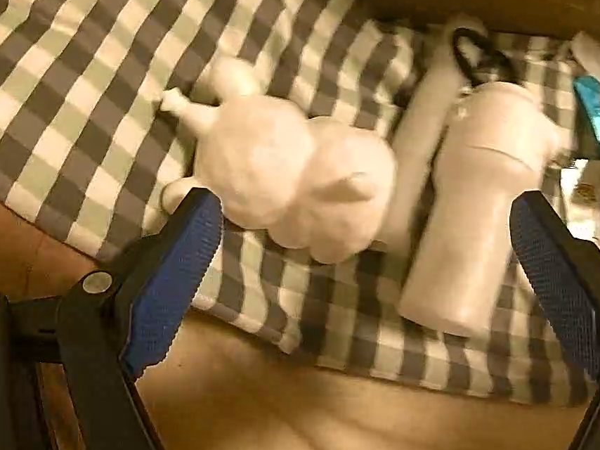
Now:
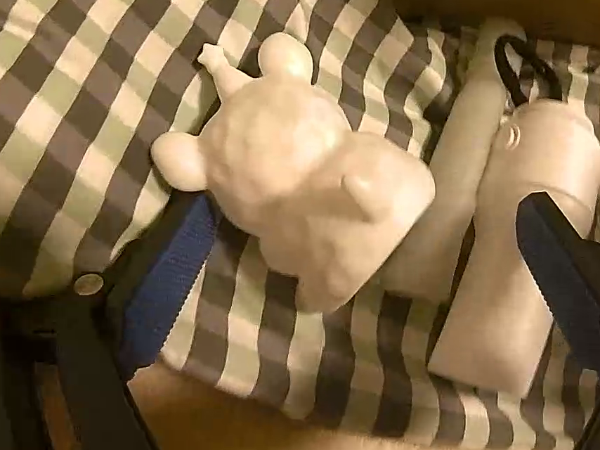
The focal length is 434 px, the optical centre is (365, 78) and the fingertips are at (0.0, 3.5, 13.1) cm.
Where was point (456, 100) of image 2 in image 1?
[418, 85]
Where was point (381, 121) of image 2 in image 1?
[353, 106]
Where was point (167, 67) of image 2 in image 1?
[180, 61]
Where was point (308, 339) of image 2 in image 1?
[295, 287]
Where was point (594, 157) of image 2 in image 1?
[542, 129]
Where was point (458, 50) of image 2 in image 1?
[424, 44]
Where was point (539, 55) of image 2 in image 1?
[497, 46]
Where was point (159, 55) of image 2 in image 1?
[174, 51]
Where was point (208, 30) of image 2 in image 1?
[210, 33]
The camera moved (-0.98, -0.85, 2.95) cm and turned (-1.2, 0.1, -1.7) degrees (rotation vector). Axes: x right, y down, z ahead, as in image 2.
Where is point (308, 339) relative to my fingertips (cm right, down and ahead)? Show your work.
Match in image 1: (295, 287)
Lens distortion: too large to triangulate
Estimated depth ≈ 11.1 cm
Right of the camera ≈ -1.7 cm
Down from the camera ≈ 7.7 cm
Offset = (right, down, depth) − fingertips = (-1.7, 7.7, 11.1) − (0.0, 3.5, 13.1) = (-1.7, 4.2, -2.0) cm
Between the fingers? no
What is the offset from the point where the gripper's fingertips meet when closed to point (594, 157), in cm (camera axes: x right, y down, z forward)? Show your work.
Match in image 1: (542, 129)
Lens distortion: too large to triangulate
Estimated depth ≈ 13.1 cm
Right of the camera ≈ 7.8 cm
Down from the camera ≈ 2.7 cm
Offset = (right, down, depth) − fingertips = (7.8, 2.7, 13.1) − (0.0, 3.5, 13.1) = (7.8, -0.8, 0.0) cm
Between the fingers? no
